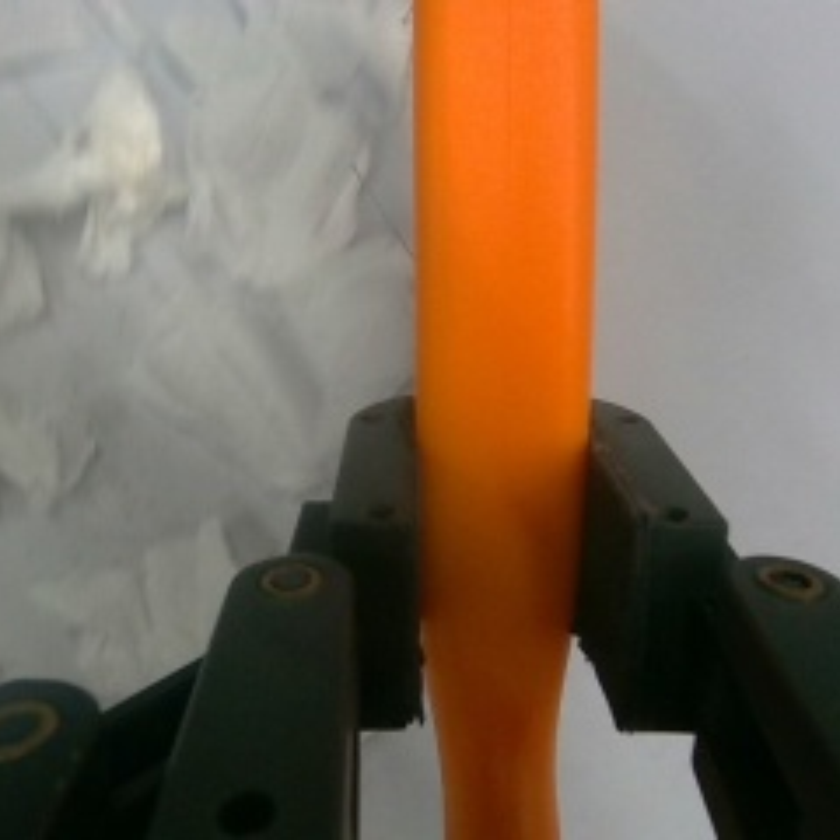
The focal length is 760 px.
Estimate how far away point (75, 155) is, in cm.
19.0
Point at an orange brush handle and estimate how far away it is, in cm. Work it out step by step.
Pixel: (505, 50)
Edges: (418, 420), (586, 420)
Apparent size = 586 − 418 = 168 px
Actual size ≈ 2.0 cm
Distance from the camera = focal length × actual size ÷ apparent size = 760 × 2.0 ÷ 168 = 9.0 cm
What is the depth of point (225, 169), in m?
0.19
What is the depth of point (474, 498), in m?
0.09
